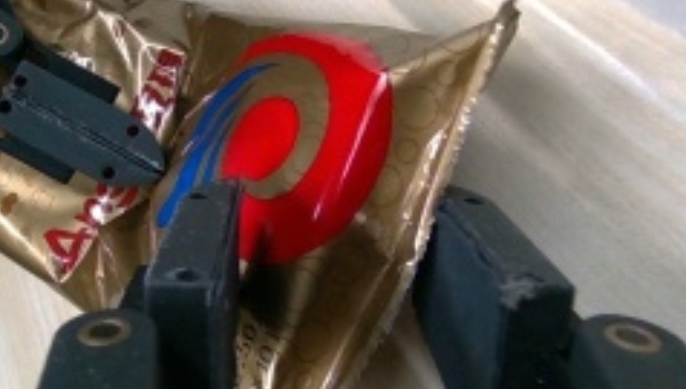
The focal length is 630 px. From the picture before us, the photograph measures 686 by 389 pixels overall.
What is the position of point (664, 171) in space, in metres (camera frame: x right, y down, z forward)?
(0.054, -0.004, 0.114)

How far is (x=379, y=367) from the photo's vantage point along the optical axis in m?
0.129

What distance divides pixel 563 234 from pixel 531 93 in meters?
0.028

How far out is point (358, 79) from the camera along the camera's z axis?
90mm

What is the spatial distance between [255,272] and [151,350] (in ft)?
0.105

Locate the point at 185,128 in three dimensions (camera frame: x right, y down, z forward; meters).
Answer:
(-0.038, -0.016, 0.146)

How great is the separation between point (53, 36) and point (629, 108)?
13.6 centimetres

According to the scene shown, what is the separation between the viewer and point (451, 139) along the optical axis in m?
0.085

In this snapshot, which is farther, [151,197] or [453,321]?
[151,197]

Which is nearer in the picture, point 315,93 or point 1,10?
point 315,93

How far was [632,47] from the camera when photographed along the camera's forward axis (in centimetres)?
12.1

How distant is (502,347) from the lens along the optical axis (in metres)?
0.073

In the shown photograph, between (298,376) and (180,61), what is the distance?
0.314 ft

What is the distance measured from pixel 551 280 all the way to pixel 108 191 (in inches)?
4.57

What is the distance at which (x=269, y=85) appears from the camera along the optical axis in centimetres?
11.9

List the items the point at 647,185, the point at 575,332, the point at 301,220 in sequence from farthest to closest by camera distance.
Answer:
the point at 647,185
the point at 301,220
the point at 575,332

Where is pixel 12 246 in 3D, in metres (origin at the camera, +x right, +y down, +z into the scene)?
(-0.089, 0.014, 0.159)

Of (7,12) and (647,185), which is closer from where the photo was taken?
(647,185)

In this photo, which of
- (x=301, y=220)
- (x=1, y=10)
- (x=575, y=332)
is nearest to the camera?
(x=575, y=332)

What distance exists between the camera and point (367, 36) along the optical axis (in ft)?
0.333

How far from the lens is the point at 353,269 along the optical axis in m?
0.088

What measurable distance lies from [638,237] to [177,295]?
0.269 feet

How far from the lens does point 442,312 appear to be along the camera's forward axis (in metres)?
0.089
